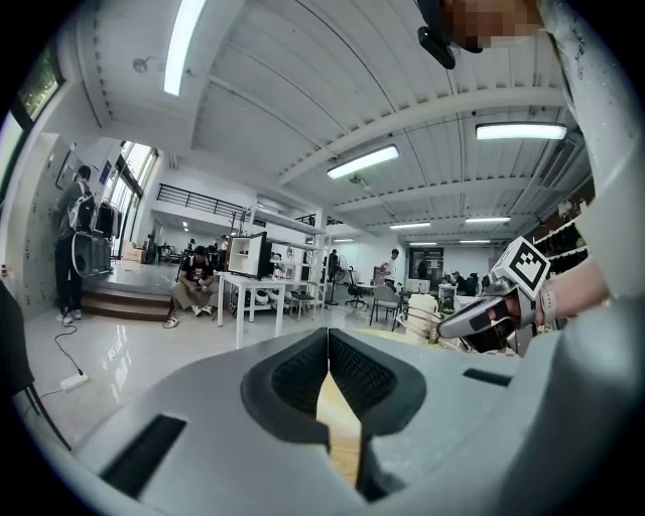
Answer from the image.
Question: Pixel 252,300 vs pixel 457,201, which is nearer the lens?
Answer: pixel 252,300

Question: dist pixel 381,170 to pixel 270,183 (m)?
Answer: 2.30

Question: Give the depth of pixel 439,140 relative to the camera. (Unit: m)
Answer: 1.56

